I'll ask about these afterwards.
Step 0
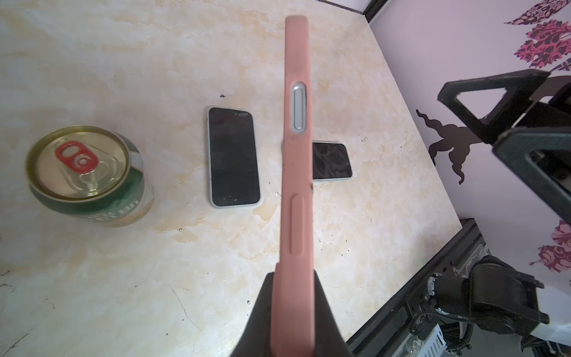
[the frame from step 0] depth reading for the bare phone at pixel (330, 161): 39.5 cm
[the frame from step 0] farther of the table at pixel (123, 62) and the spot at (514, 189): the spot at (514, 189)
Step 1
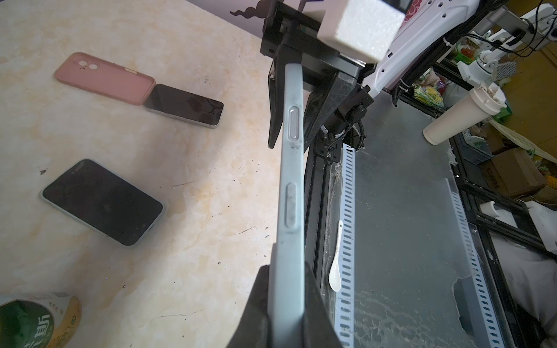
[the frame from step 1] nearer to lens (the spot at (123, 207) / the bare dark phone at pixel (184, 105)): the spot at (123, 207)
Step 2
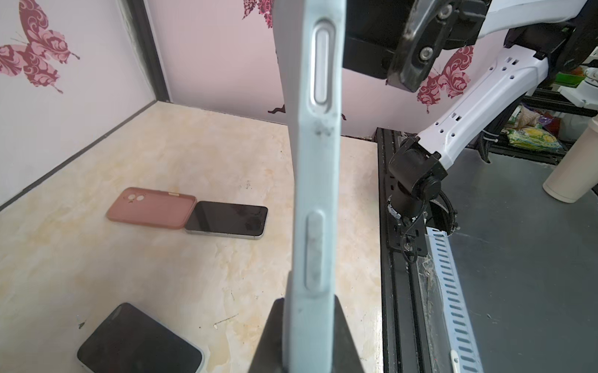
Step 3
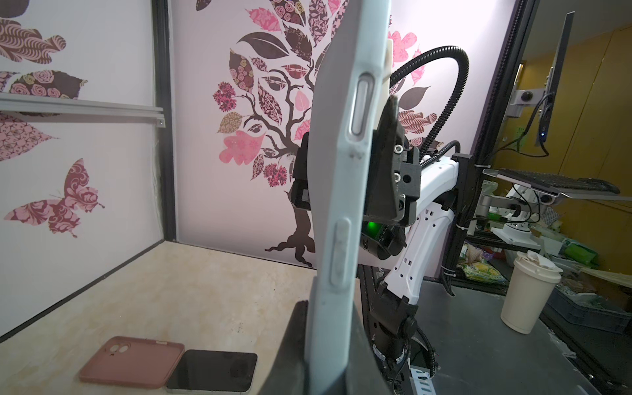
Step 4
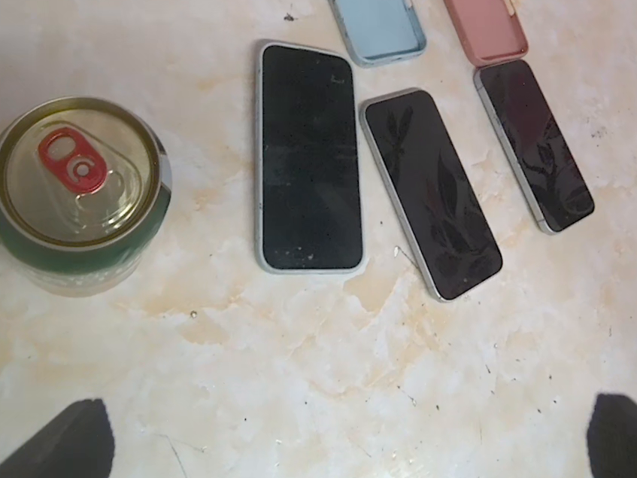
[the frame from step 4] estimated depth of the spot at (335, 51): 37.5 cm
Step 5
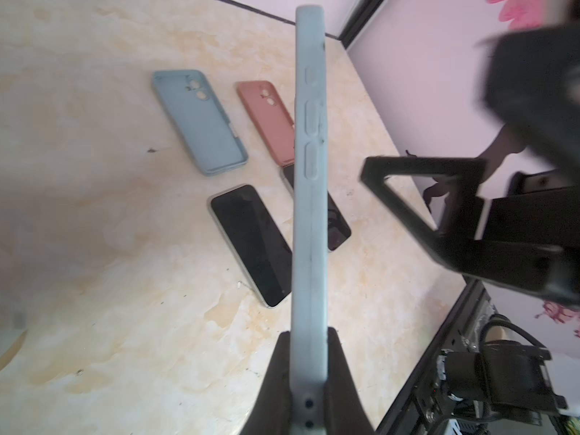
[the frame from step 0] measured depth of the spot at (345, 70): 53.0 cm
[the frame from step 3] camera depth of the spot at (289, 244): 82.5 cm
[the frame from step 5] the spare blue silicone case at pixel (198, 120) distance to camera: 34.1 cm
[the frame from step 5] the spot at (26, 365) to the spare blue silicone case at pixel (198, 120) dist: 27.8 cm
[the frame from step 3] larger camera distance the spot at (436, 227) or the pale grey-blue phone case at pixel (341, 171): the spot at (436, 227)
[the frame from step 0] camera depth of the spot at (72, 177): 13.5 cm
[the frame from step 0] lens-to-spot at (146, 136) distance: 26.6 cm
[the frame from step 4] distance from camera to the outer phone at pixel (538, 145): 43.2 cm
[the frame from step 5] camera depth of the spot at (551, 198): 11.2 cm
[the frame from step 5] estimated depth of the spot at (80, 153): 25.7 cm
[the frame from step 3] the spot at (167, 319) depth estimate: 50.6 cm
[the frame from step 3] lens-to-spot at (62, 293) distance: 54.3 cm
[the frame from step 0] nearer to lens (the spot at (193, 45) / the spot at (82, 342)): the spot at (82, 342)
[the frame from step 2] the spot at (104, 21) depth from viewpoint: 64.1 cm
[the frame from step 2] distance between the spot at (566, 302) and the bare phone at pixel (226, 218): 59.5 cm
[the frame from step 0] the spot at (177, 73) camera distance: 31.3 cm
